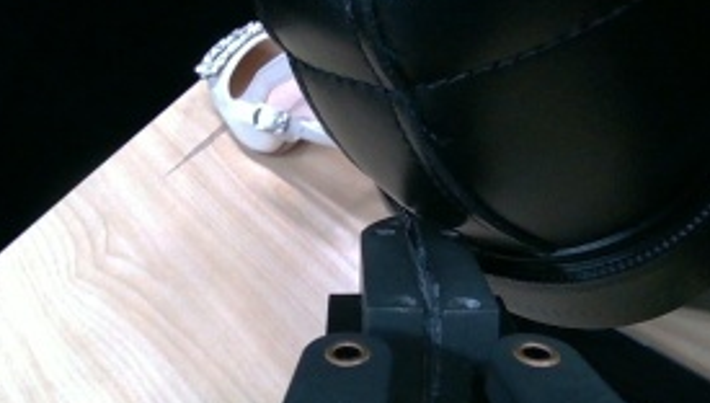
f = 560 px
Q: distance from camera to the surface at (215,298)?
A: About 32.0 cm
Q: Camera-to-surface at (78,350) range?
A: About 33.4 cm
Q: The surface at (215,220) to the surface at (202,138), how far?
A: About 8.9 cm
